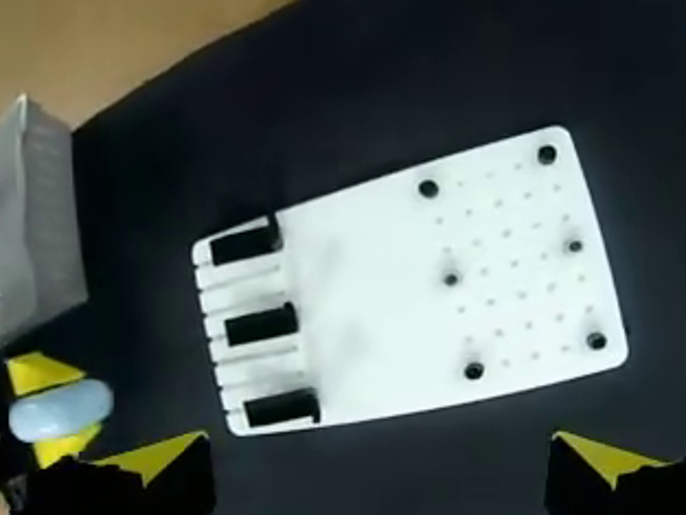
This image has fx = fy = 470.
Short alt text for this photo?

White pegged board on a dark surface

Depth ordering question: the spot at pixel (678, 204) in front of the spot located at (60, 408) relative to the camera? True or false?

False.

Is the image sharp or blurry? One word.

Blurry

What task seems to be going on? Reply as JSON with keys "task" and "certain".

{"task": "handling or approaching a white board with black pegs and clips", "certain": false}

